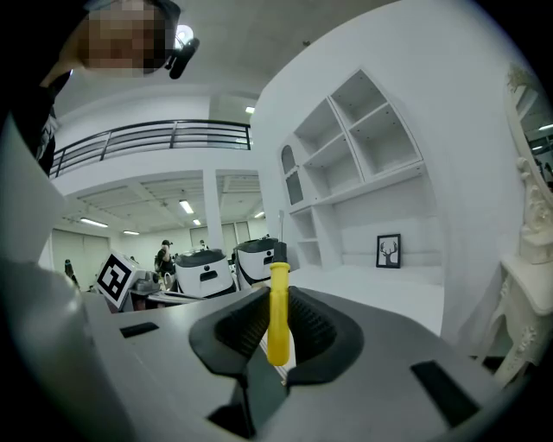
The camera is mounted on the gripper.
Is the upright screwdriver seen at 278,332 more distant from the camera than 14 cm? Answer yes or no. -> no
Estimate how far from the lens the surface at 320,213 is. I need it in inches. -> It's 38.9 in away.
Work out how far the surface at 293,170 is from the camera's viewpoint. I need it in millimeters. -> Roughly 1086 mm.
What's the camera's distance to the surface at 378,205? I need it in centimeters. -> About 76.7 cm from the camera.
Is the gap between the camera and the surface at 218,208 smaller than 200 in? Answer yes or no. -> yes
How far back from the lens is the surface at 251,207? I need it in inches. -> Around 165.2 in.
